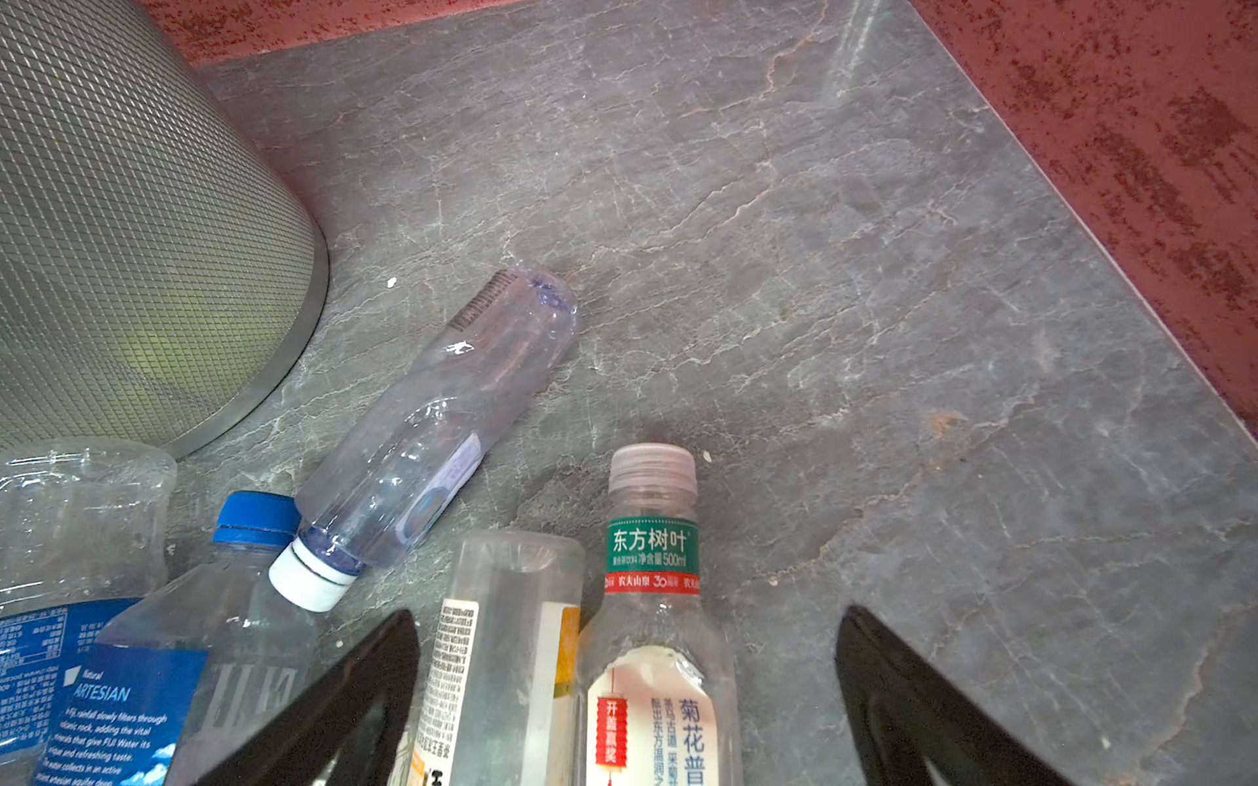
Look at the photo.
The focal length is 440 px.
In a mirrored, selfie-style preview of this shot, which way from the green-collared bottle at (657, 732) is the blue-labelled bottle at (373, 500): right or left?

Right

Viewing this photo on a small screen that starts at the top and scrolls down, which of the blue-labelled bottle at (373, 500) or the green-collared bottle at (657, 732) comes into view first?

The blue-labelled bottle

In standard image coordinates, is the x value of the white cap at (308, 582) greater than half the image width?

No

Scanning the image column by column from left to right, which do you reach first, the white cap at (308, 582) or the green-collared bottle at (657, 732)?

The white cap

